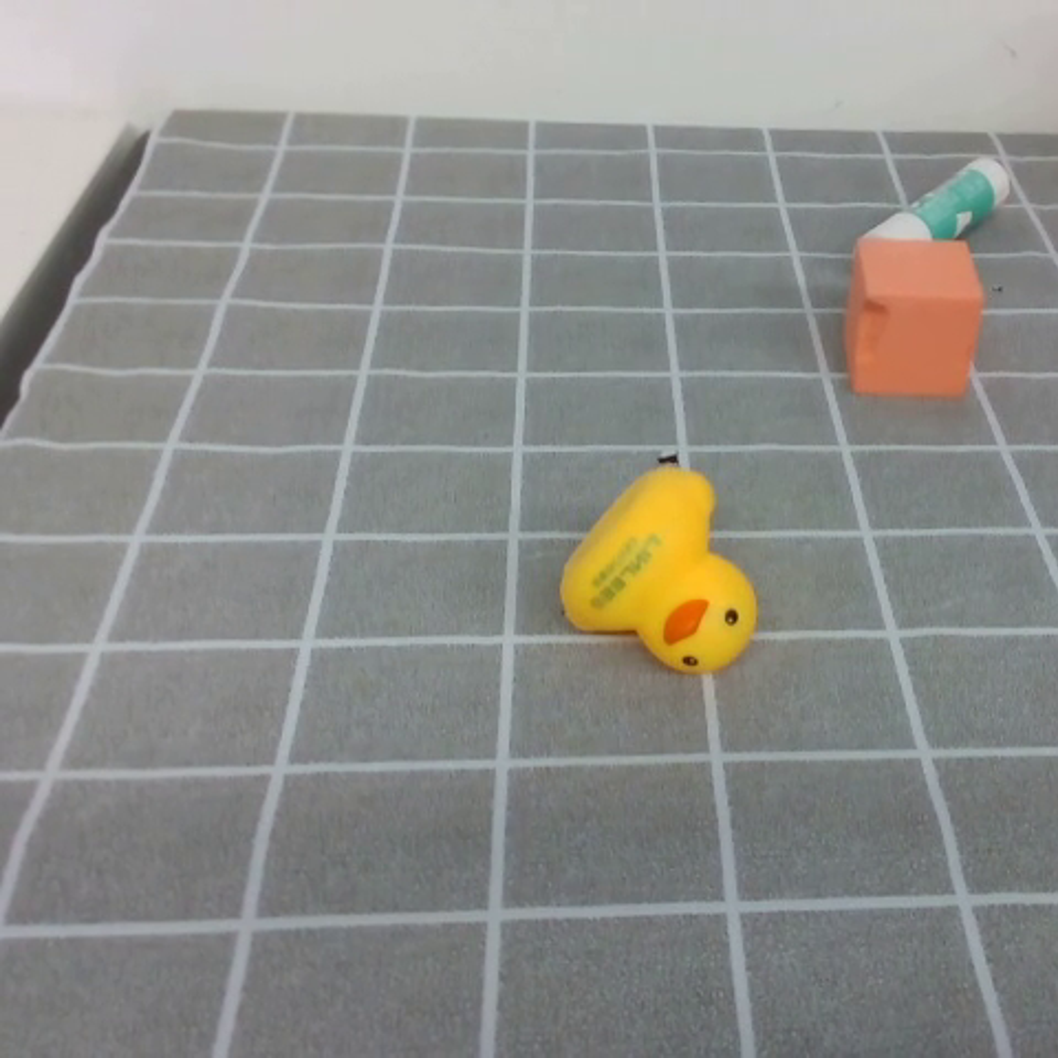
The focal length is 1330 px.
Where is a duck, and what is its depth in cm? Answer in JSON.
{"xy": [657, 583], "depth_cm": 33.0}
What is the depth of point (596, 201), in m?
0.529
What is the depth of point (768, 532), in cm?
38.0
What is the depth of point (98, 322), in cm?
44.6
